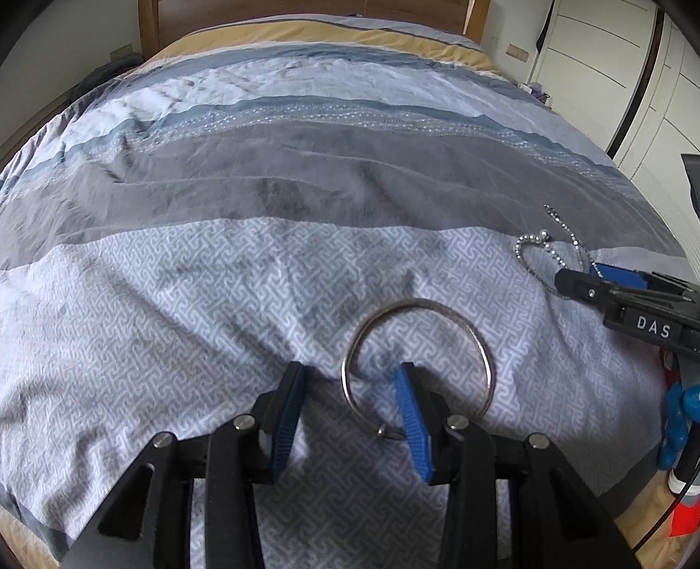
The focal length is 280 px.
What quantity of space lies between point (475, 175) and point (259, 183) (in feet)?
0.557

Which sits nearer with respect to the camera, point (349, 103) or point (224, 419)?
point (224, 419)

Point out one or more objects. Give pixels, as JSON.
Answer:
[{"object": "chain necklace", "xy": [575, 241]}, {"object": "bangle", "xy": [418, 354]}]

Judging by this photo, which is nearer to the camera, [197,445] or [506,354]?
[197,445]

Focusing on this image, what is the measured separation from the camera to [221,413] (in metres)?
0.090

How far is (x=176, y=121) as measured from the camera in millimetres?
250

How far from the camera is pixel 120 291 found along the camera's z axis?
0.110 metres

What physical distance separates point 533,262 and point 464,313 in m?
0.074

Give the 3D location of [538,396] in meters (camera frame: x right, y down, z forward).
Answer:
(0.092, 0.054, 0.107)

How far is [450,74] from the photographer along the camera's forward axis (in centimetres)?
55.5

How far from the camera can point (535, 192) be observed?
208mm

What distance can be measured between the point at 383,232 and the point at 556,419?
0.448 ft

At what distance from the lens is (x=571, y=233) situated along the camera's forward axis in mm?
179

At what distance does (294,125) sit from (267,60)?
0.456 metres

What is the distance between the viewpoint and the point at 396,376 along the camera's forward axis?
108mm

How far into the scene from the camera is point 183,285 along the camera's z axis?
0.388 ft

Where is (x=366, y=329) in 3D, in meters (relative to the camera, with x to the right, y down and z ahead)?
(0.007, 0.019, 0.120)
